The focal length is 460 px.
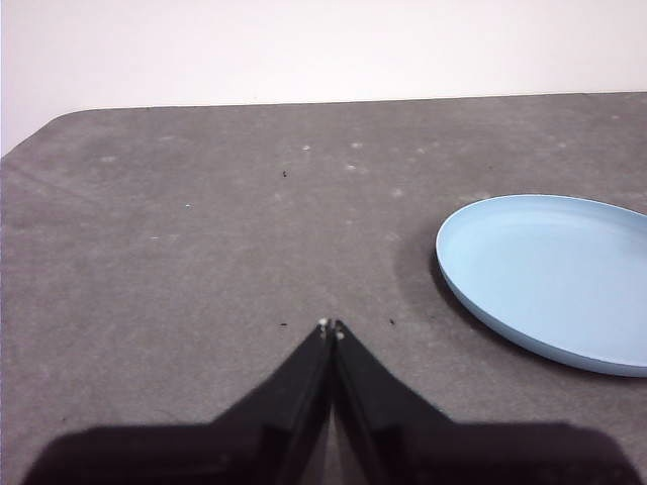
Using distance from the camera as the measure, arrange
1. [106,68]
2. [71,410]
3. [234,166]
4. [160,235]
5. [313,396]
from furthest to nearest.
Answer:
[106,68], [234,166], [160,235], [71,410], [313,396]

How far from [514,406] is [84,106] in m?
0.74

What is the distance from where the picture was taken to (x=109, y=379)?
267 mm

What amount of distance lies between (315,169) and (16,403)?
0.36 meters

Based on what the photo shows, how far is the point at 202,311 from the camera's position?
0.32 m

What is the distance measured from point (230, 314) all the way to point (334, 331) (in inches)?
8.06

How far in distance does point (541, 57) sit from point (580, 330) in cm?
60.2

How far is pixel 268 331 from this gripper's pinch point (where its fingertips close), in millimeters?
174

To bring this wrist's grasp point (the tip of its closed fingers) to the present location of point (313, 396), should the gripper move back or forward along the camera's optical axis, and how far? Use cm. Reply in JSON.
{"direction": "back", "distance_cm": 4.0}

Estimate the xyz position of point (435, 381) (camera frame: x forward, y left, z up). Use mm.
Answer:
(265, -60, -80)

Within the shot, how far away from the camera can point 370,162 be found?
54.3cm

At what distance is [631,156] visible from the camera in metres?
0.55

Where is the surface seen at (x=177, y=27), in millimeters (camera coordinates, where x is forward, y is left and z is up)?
(682, 227, 319)

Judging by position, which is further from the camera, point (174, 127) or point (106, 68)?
point (106, 68)

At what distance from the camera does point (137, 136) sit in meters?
0.62

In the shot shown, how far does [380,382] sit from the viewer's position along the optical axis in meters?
0.09

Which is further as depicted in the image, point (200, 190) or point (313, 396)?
point (200, 190)

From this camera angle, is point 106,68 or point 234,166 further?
point 106,68

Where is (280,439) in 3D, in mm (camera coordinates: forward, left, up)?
(67, 7, -28)

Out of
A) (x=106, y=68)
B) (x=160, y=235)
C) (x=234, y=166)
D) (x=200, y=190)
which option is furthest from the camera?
(x=106, y=68)

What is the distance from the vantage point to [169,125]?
25.87 inches

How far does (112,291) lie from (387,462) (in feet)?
1.05

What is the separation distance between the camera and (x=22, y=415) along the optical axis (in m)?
0.25

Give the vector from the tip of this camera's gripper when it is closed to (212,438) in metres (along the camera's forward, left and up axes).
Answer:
(-0.077, 0.014, 0.003)

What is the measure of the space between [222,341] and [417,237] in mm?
190

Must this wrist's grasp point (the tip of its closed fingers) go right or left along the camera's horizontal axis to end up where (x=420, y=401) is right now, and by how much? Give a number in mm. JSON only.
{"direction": "right", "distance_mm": 17}

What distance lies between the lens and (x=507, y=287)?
1.088 feet
